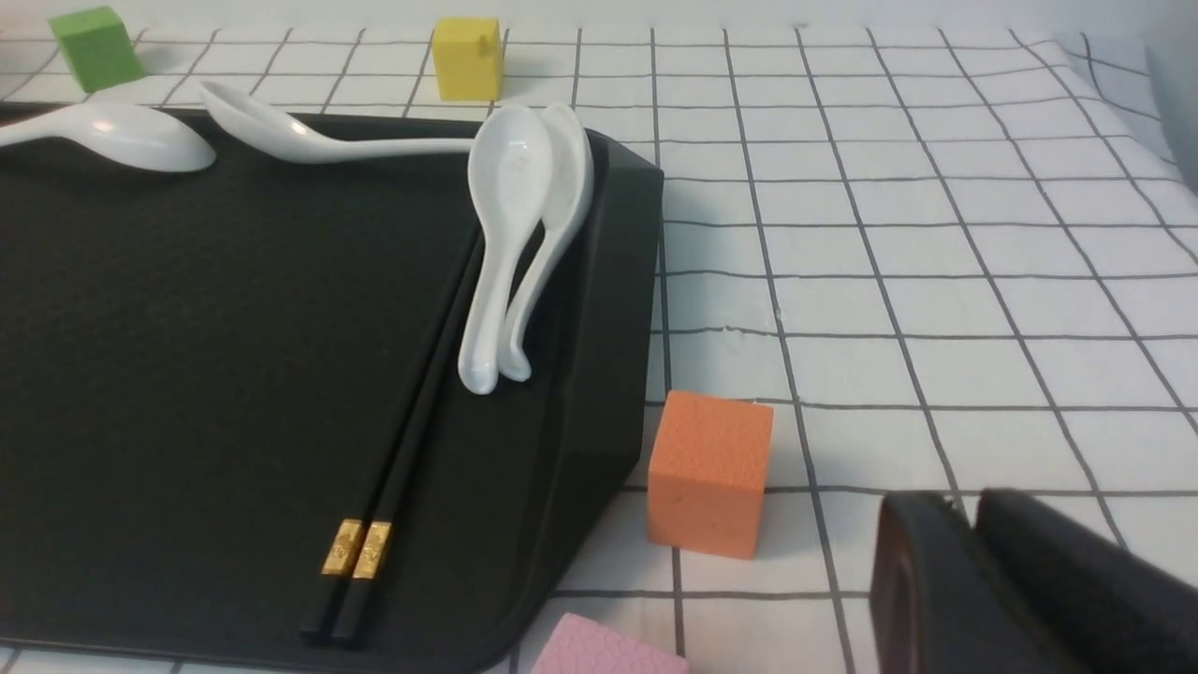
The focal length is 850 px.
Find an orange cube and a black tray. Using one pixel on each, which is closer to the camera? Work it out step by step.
Orange cube: at (708, 461), depth ≈ 24.3 cm
Black tray: at (222, 296), depth ≈ 35.0 cm
Depths: 24.3 < 35.0
Closer: orange cube
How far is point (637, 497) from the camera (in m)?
0.275
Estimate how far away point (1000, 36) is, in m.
0.536
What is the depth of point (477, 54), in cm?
46.0
